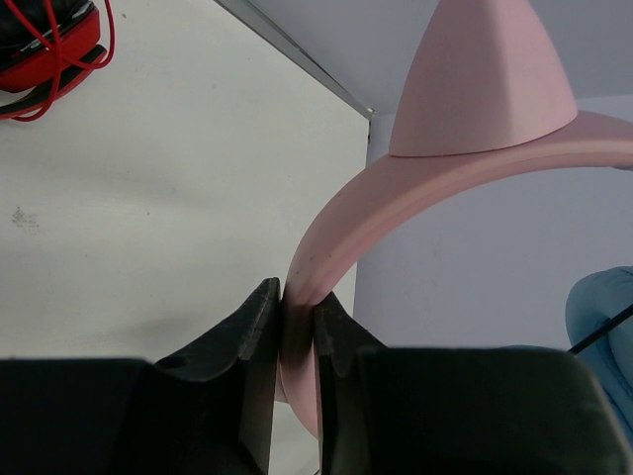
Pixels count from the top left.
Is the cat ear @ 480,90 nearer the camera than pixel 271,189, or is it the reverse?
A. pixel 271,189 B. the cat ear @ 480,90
B. the cat ear @ 480,90
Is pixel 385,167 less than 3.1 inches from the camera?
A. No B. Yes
A. No
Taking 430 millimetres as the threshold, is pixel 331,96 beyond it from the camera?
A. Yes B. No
A. Yes
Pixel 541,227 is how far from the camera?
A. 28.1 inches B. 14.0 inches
A. 28.1 inches
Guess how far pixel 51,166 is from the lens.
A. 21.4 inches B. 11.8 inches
B. 11.8 inches
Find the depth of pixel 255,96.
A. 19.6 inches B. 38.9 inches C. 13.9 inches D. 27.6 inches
A. 19.6 inches
